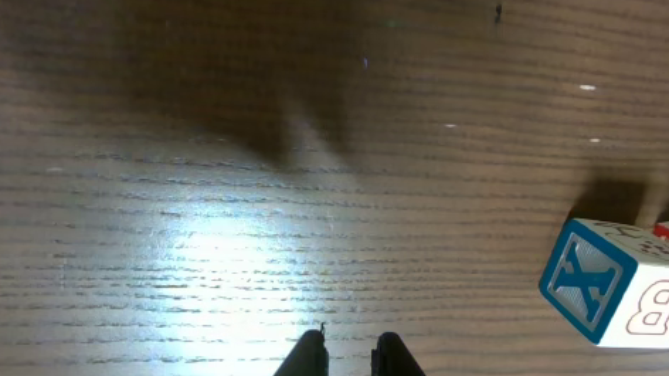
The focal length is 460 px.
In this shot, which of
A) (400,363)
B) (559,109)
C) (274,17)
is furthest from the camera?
(559,109)

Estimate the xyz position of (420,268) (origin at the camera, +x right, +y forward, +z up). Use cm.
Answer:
(2.7, 14.5, -2.6)

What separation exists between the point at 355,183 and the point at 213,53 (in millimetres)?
50

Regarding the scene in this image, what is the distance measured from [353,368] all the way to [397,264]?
0.133 ft

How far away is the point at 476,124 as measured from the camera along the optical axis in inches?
5.15

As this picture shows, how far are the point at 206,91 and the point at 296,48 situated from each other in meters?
0.024

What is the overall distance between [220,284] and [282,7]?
7.6cm

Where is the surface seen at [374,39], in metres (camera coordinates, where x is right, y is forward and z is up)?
(0.010, 0.116, 0.038)

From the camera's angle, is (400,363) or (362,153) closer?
(400,363)

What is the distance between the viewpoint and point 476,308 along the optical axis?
156mm

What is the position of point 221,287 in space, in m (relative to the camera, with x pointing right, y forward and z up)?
(-0.032, 0.132, -0.028)

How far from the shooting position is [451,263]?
147mm

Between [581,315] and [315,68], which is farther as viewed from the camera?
[581,315]

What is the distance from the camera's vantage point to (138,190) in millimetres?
118

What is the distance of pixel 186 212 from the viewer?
0.401ft

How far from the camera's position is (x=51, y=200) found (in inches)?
4.50

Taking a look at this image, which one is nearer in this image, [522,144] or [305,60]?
[305,60]

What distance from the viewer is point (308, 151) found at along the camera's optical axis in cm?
12.3

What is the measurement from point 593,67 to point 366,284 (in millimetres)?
94

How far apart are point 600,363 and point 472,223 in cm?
9.7

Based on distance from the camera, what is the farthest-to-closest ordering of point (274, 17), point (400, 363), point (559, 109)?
1. point (559, 109)
2. point (274, 17)
3. point (400, 363)

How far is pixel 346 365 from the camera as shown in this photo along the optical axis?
0.501ft

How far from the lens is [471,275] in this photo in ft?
0.494
